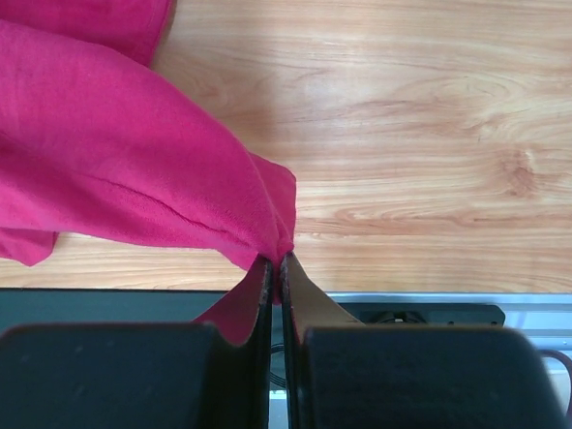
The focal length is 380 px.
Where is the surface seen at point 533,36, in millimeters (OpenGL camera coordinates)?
(172, 124, -259)

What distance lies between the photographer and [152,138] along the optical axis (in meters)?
0.17

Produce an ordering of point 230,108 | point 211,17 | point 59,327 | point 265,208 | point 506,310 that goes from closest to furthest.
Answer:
point 59,327
point 265,208
point 211,17
point 230,108
point 506,310

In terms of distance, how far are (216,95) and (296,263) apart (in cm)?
18.0

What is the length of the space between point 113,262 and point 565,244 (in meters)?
0.39

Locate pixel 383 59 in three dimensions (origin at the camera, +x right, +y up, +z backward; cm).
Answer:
(6.9, 10.9, -26.2)

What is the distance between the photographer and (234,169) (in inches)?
6.34

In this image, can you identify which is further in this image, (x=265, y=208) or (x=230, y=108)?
(x=230, y=108)

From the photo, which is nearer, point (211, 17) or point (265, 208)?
point (265, 208)

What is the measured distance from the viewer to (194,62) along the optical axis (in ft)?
0.85

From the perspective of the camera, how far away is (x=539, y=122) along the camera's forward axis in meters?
0.28

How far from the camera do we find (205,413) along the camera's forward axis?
0.04m

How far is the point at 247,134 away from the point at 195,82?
52 mm

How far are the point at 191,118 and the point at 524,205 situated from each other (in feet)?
0.92

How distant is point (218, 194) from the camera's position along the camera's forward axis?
0.15m

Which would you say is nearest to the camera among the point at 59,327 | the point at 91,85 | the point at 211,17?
the point at 59,327

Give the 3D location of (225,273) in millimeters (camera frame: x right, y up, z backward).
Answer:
(-53, -52, -329)

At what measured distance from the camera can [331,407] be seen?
3.3 centimetres

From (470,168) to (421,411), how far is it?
0.993 ft

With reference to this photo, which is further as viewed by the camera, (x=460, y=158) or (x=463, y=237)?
(x=463, y=237)

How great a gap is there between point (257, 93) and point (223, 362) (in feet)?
0.82

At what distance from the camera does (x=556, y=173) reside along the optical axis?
11.79 inches

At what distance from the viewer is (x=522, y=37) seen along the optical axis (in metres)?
0.26
